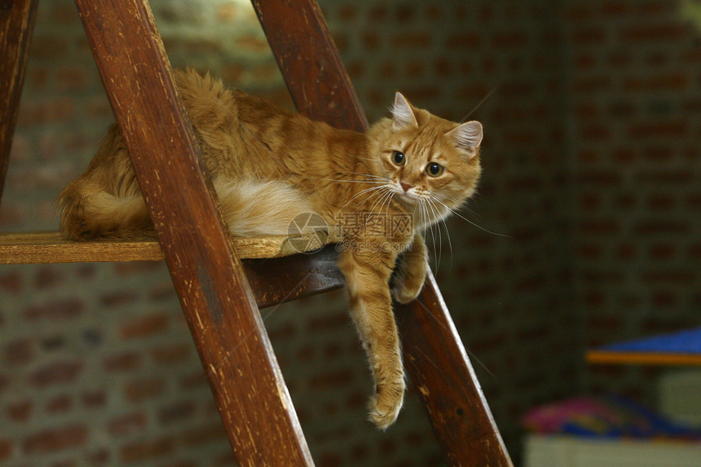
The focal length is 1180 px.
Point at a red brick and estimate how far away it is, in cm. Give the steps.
Position in the image: (55, 439)
Endpoints: (22, 447), (87, 432)
Size in pixels = √((87 − 22)² + (447 − 432)²) = 67 px
Physical size ≈ 20.0 cm
Depth = focal length × physical size ÷ size in pixels = 1180 × 20.0 ÷ 67 = 352.2 cm
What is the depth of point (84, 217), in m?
2.30
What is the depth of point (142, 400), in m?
3.76
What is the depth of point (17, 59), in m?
2.40
